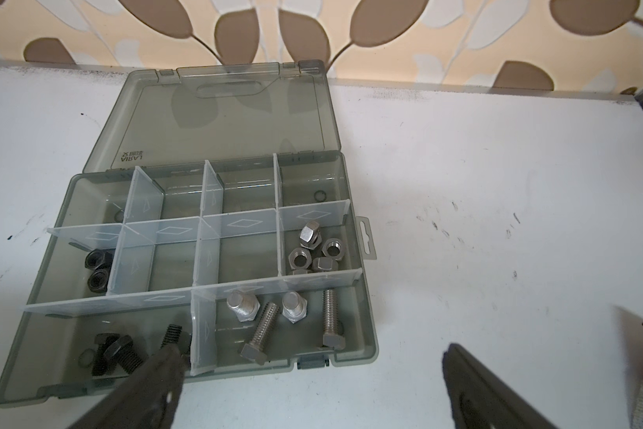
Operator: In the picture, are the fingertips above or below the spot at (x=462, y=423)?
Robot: above
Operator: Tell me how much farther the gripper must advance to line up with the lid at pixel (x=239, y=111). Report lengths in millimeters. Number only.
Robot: 351
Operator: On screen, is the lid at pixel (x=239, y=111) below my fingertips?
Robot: no
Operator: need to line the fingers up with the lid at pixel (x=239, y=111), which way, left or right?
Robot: left
